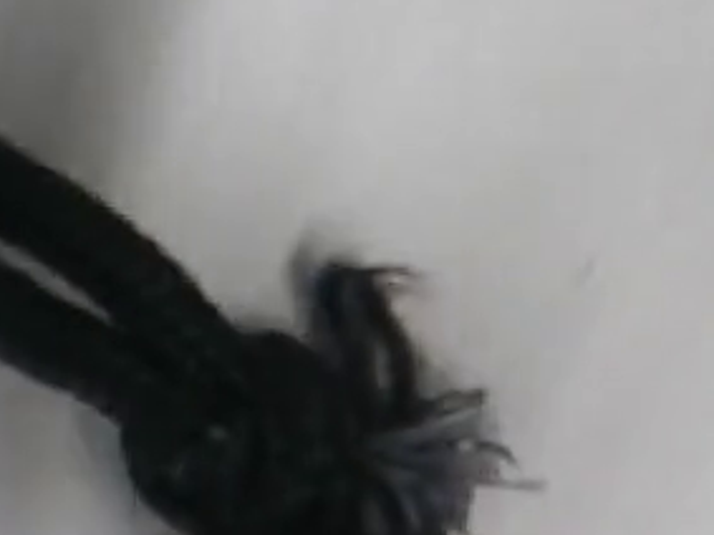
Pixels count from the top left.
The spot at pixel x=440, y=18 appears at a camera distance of 10.1 centimetres.
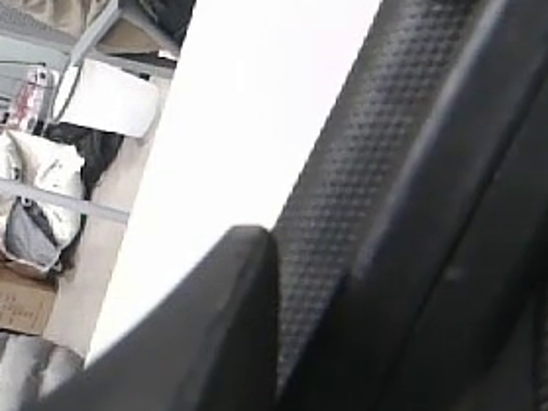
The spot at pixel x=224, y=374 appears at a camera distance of 9.0 centimetres.
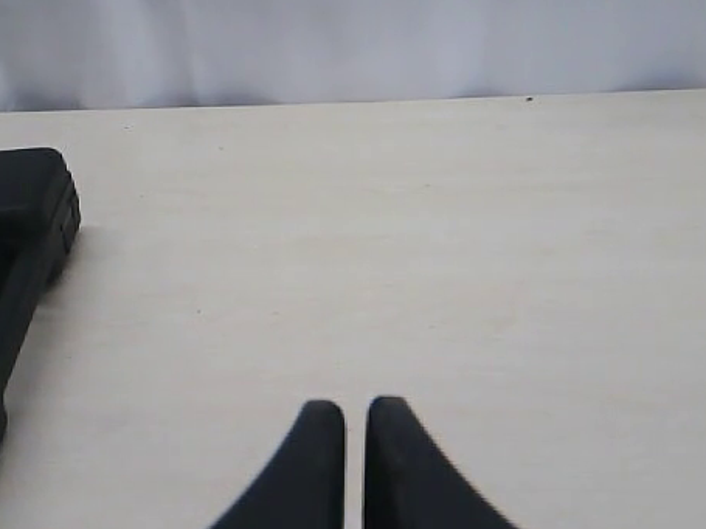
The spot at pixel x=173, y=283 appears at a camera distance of 47.4 centimetres.
